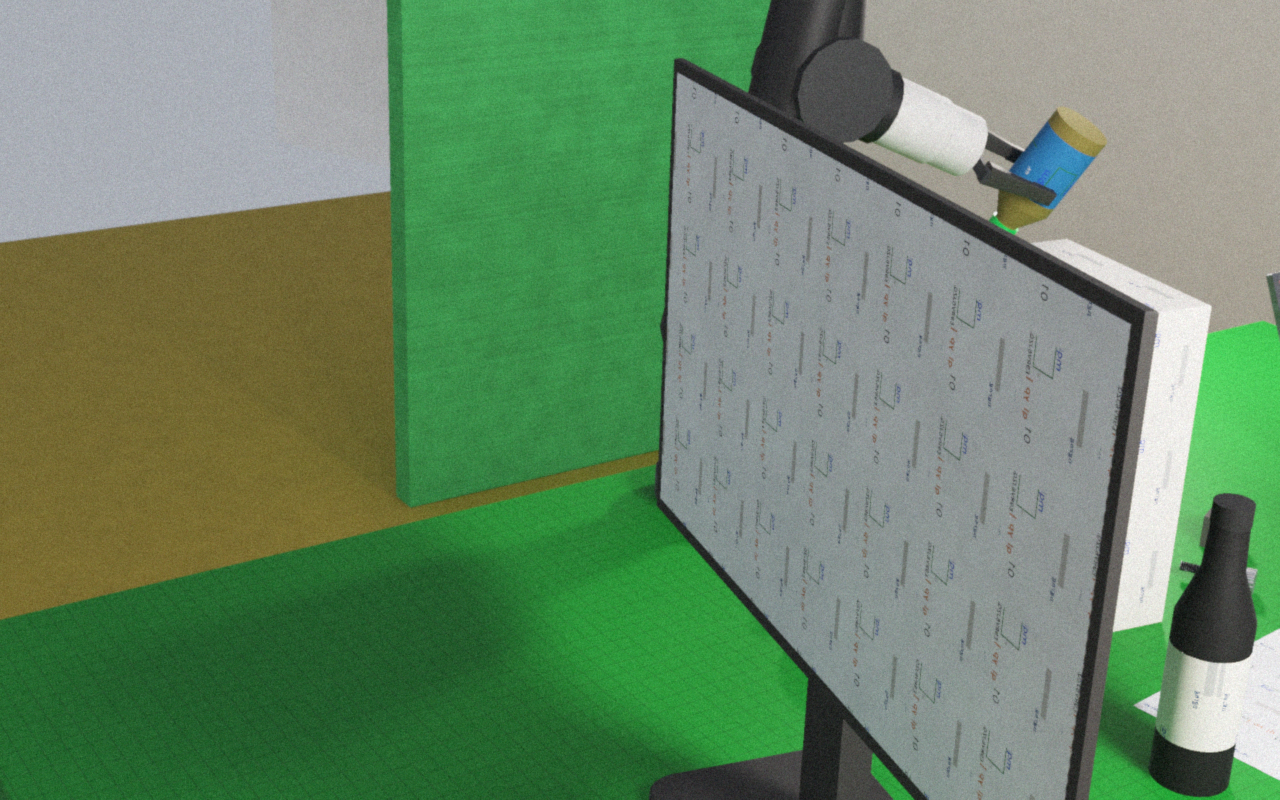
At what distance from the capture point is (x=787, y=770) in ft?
4.510

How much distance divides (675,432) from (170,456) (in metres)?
2.901

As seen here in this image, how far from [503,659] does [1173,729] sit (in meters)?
0.540

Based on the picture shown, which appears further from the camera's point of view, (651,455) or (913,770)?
(651,455)

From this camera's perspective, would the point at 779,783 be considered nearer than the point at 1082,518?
No

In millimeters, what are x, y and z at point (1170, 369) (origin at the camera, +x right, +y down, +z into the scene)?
(442, -25, 1527)

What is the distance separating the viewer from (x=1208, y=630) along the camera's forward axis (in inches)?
52.28

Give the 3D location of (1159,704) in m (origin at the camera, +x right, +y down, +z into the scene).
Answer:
(0.393, 0.230, 1.385)

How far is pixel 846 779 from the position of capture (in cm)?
124.8

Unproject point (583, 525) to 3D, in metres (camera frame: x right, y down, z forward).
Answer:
(-0.055, 0.122, 1.776)

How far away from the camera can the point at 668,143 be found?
3970 mm

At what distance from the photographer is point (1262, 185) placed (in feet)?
15.444

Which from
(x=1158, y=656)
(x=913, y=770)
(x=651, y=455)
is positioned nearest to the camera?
(x=913, y=770)

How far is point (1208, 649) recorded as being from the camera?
133.2 centimetres

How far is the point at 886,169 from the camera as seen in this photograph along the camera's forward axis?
3.536 ft

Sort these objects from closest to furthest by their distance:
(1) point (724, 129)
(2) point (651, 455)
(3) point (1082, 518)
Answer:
(3) point (1082, 518) → (1) point (724, 129) → (2) point (651, 455)

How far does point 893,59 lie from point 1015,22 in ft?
1.284

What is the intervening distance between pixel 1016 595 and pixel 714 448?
41.8 cm

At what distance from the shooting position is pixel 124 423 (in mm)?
4296

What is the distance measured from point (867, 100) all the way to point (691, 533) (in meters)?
0.490

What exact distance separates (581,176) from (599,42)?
0.928 ft

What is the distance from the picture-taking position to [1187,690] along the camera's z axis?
135.1cm

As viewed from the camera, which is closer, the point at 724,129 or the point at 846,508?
the point at 846,508
